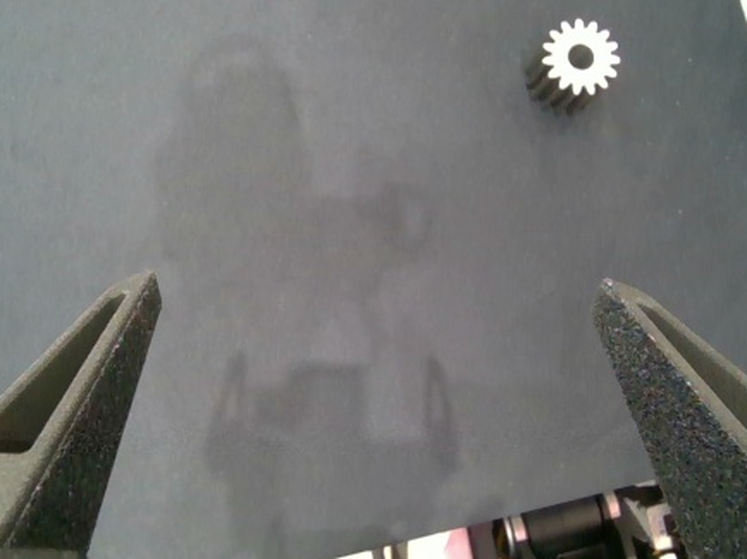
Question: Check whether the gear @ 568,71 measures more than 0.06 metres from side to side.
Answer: no

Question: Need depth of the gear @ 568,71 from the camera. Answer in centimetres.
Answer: 30.0

